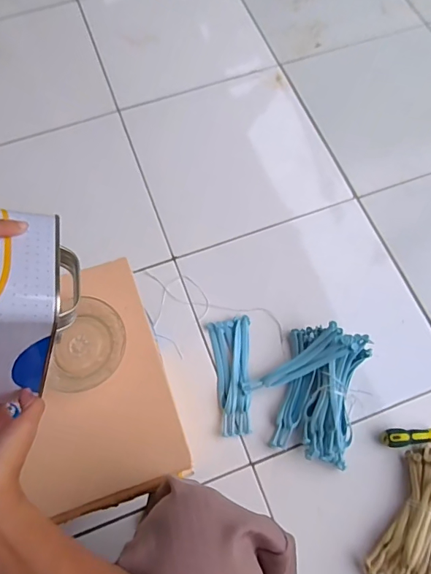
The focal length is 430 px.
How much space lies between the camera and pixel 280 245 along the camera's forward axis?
0.85 m

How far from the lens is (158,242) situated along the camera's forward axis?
100.8 centimetres

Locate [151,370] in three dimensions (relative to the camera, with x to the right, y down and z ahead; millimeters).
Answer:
(-76, 99, 510)

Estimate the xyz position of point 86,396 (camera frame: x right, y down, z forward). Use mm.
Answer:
(-146, 124, 485)

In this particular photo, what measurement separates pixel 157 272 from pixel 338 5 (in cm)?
83.3

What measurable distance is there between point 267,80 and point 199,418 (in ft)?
2.45

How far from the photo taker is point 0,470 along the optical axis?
30.7 cm

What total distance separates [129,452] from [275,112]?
781mm

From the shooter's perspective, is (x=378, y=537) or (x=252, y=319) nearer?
(x=378, y=537)

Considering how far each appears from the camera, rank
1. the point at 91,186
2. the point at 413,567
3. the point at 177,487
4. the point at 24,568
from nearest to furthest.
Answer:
the point at 24,568 < the point at 177,487 < the point at 413,567 < the point at 91,186

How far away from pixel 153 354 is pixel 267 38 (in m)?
0.87

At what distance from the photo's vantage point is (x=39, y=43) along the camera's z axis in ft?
3.32

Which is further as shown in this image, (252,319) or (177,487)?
(252,319)

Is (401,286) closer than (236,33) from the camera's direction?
Yes

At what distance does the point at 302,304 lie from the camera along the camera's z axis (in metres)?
0.80

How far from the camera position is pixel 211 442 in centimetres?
70.3

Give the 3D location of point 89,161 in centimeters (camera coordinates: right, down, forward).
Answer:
(-27.9, -27.8, 95.2)

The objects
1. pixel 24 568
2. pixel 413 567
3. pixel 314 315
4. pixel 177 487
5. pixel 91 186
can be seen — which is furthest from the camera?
pixel 91 186

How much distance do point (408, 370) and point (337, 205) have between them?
34.6 cm

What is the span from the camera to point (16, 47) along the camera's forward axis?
3.309ft

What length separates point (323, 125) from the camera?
0.99m

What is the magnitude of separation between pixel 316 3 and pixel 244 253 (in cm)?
71.8

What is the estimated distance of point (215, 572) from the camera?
0.980 ft
